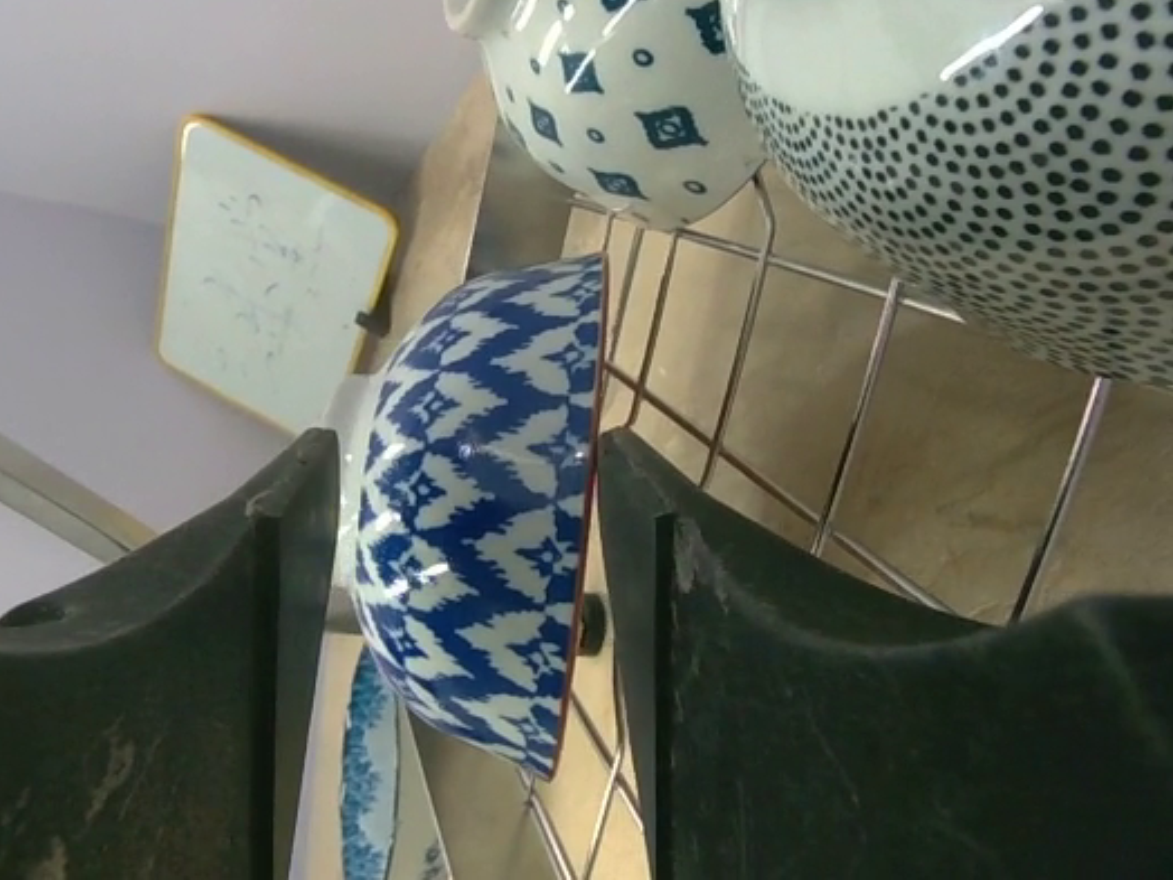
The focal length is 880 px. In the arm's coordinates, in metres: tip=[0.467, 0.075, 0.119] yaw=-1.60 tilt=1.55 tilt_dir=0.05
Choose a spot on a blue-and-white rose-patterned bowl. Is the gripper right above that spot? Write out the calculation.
Blue-and-white rose-patterned bowl: pixel (475, 498)
Spot straight below the gripper: (466, 447)
Gap right in the image ≈ 0.008 m
Gap up in the image ≈ -0.013 m
Image right, in the arm's axes = (cos(yaw), sin(yaw)) = (cos(-1.60), sin(-1.60)) = (-0.029, -1.000)
Image up, in the arm's axes = (-sin(yaw), cos(yaw)) = (1.000, -0.029)
Move = gap right × image right + gap up × image up = 0.008 × (-0.029, -1.000) + (-0.013) × (1.000, -0.029) = (-0.013, -0.008) m
Target = tip + move = (0.467, 0.075) + (-0.013, -0.008) = (0.454, 0.067) m
Length of the move = √((-0.013)² + (-0.008)²) = 0.015 m
Lined up (within 0.02 m)? 0.015 < 0.02, so yes
